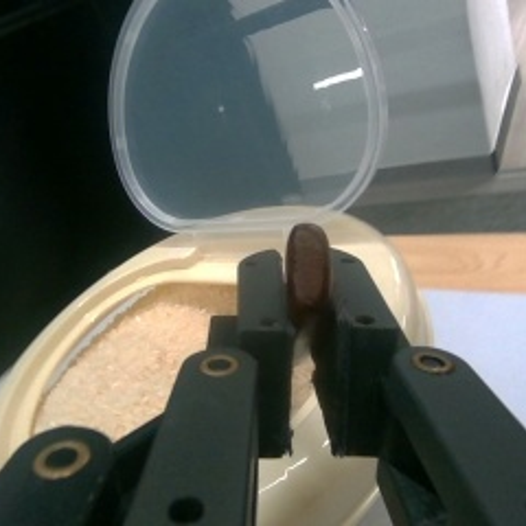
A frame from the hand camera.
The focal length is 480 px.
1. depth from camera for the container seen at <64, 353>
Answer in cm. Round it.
About 24 centimeters.
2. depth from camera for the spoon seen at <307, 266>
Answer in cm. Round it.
About 9 centimeters.
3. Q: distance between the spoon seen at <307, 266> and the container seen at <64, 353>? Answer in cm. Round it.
About 19 centimeters.
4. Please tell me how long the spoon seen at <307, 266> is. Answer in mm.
About 20 millimeters.
